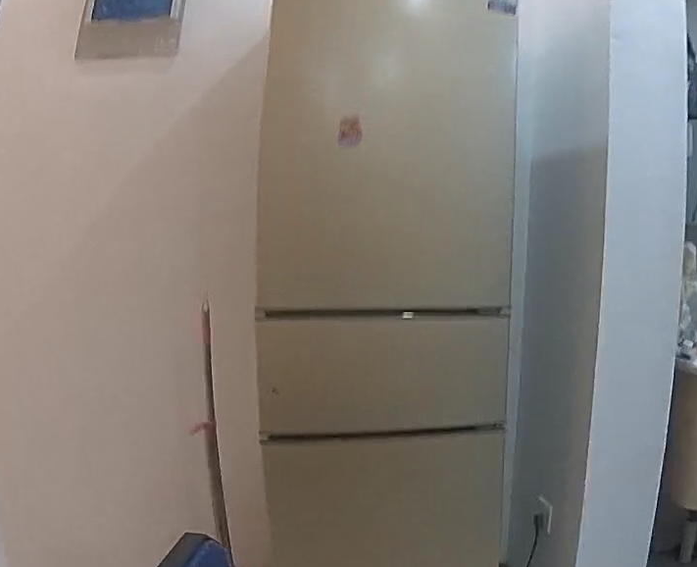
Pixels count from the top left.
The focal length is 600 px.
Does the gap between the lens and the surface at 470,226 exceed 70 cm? Yes.
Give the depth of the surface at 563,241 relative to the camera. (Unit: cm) Roughly 149.7 cm.
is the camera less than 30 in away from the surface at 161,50 No.
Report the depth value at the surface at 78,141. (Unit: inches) Roughly 61.3 in.
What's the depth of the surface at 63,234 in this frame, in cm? Roughly 156.1 cm.
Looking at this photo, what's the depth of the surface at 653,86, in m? Roughly 1.286 m.
